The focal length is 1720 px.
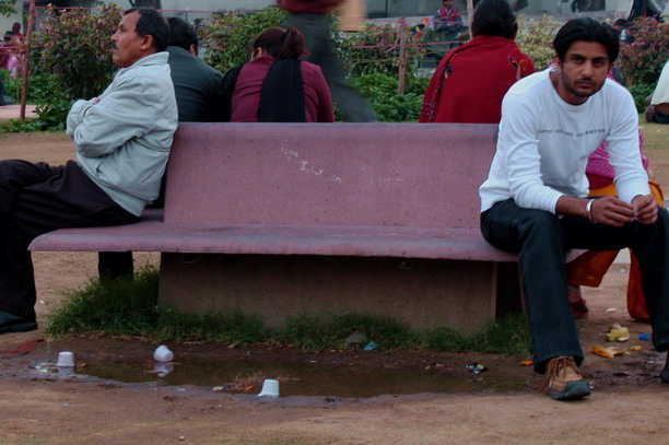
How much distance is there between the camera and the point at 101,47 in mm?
23456

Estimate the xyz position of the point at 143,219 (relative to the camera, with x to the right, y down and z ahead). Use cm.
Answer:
(-91, -2, 819)

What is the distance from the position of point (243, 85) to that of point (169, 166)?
1.73 meters

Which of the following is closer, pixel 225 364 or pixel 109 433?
pixel 109 433

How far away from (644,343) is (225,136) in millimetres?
2099

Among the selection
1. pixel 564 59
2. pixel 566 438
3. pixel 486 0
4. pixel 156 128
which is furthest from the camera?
pixel 486 0

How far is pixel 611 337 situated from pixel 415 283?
94 centimetres

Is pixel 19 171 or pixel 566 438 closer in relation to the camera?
pixel 566 438

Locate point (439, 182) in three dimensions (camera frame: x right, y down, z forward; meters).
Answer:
(0.47, -0.18, 7.62)

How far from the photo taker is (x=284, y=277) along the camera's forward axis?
775 cm

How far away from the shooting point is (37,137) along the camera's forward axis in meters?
22.4

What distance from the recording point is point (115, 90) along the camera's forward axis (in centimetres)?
776

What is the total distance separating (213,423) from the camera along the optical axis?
5.72 metres

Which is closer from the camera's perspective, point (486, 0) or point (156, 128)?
point (156, 128)

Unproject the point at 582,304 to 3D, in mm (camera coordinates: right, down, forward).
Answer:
(1206, 399, 8398)

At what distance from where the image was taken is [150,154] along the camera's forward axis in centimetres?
776

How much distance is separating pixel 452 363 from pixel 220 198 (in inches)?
57.1

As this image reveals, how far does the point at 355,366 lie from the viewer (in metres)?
7.11

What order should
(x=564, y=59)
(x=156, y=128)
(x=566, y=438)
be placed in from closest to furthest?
(x=566, y=438), (x=564, y=59), (x=156, y=128)

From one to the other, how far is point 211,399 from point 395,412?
79 centimetres

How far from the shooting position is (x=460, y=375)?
687 centimetres

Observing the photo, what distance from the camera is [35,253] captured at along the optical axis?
11.1 meters

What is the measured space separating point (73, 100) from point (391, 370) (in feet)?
58.4
